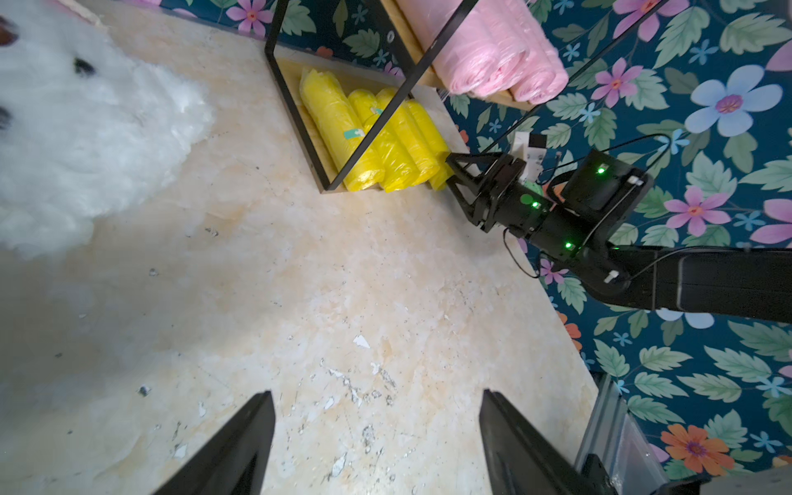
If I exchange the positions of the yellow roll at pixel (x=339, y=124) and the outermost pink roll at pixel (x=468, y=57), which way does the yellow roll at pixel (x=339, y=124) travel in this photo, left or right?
right
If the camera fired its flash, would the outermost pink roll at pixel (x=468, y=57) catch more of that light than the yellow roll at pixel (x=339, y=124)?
yes
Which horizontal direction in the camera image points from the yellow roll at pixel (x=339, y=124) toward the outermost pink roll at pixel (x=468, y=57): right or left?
right
